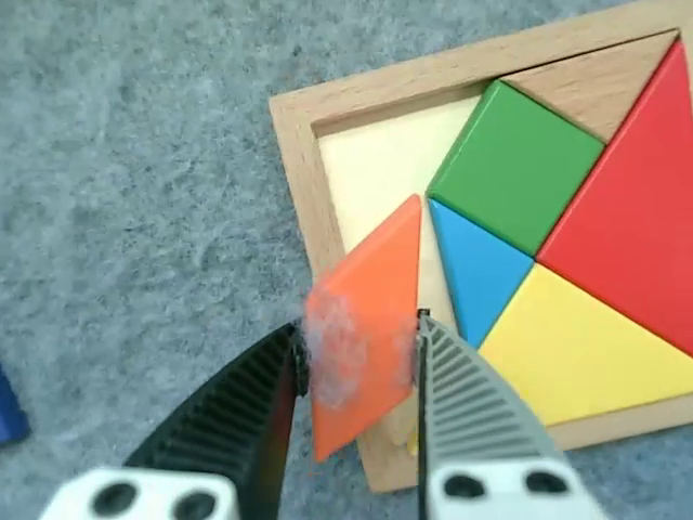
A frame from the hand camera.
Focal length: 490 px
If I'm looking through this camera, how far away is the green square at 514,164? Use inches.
5.2 in.
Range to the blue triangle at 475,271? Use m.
0.138 m.
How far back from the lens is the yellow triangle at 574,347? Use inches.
5.5 in.
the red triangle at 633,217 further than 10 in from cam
No.
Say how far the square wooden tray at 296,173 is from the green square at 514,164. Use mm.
60 mm.
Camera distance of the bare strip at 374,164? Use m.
0.141 m.
